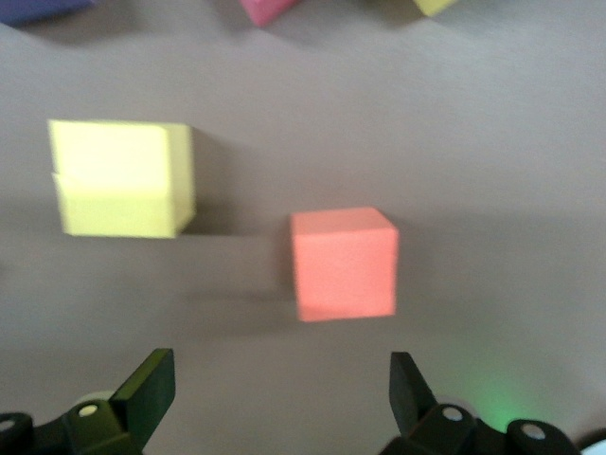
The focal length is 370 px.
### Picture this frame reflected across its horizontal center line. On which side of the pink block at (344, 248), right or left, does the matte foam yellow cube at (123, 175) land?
left

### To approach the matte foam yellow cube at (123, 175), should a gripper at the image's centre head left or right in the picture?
left

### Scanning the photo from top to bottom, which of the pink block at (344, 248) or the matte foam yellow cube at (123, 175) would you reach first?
the matte foam yellow cube

